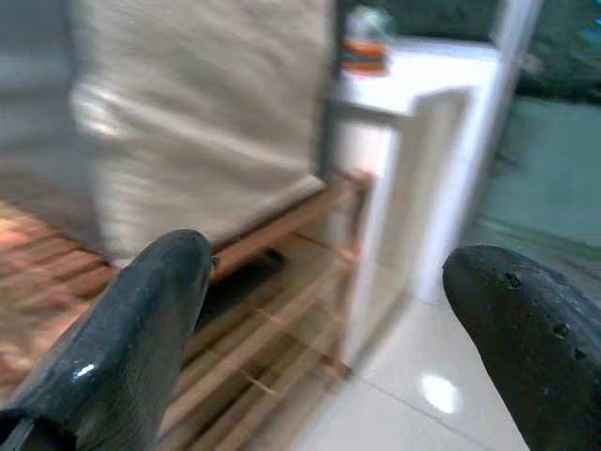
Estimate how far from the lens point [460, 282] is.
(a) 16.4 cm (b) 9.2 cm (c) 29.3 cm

b

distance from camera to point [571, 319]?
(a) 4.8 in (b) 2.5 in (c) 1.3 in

b

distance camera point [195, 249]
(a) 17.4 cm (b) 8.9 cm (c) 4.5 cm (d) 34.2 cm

b

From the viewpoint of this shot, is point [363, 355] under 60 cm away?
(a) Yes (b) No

b

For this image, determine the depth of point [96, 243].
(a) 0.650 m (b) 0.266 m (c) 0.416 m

c

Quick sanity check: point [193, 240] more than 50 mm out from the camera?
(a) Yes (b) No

a

